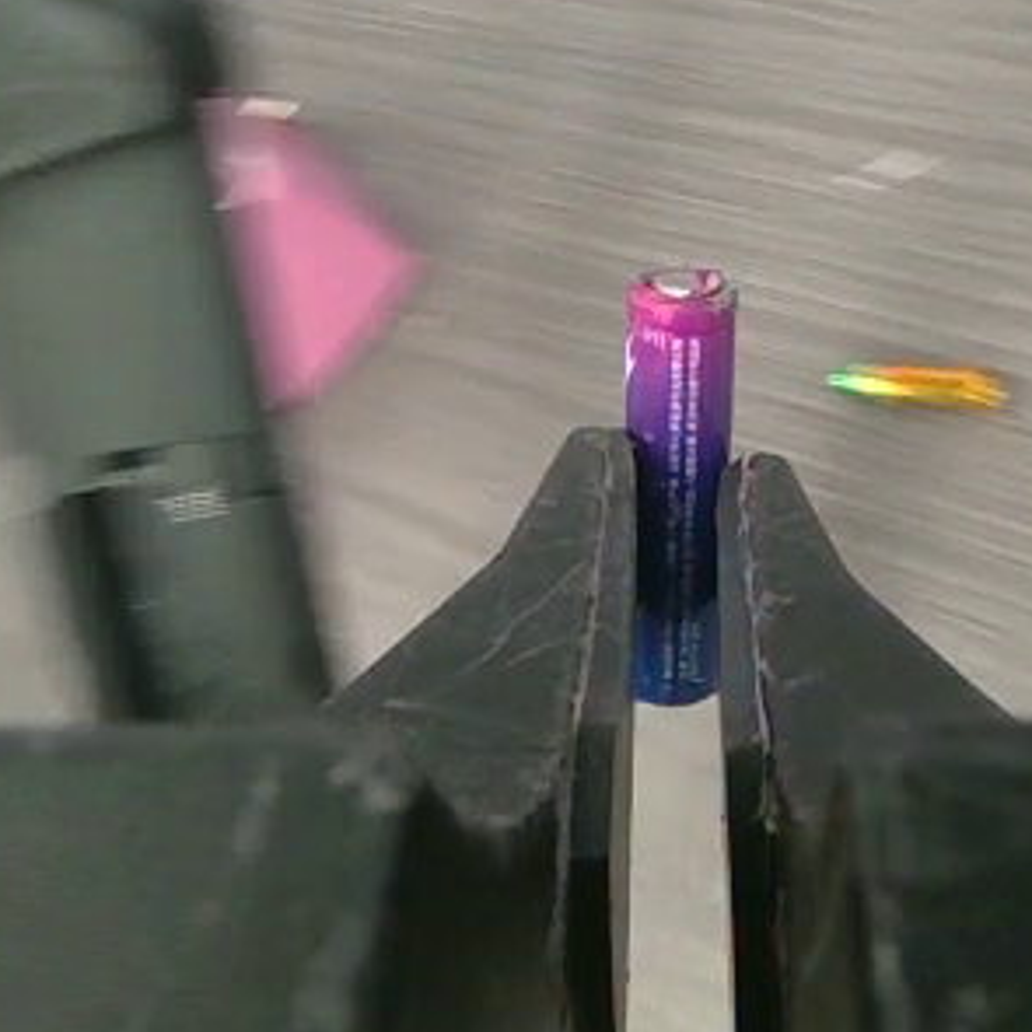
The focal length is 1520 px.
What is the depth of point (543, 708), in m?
0.083
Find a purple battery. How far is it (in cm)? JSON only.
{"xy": [680, 309], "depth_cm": 13.9}
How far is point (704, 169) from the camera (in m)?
0.475
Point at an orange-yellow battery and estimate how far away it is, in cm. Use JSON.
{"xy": [897, 383], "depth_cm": 40.3}
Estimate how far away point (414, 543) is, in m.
0.459
